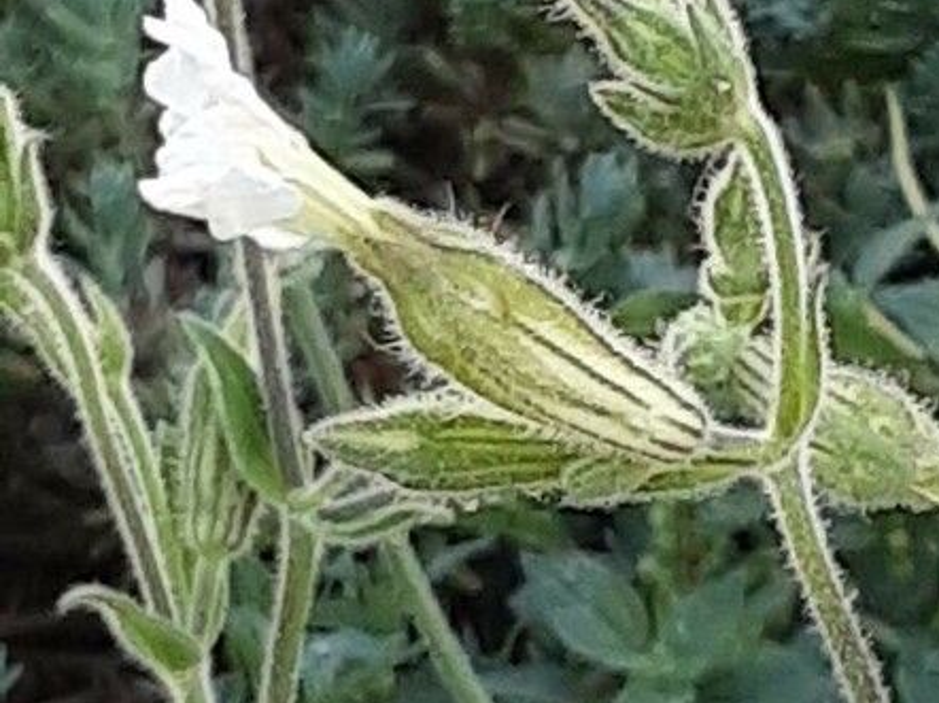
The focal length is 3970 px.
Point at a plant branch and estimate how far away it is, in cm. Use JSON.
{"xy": [103, 427], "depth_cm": 24.3}
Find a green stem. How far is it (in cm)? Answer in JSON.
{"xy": [787, 283], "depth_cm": 22.0}
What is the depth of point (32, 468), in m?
0.312
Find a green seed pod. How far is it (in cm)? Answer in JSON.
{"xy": [525, 338], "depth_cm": 22.8}
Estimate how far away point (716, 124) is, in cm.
22.1
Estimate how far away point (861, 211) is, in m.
0.308
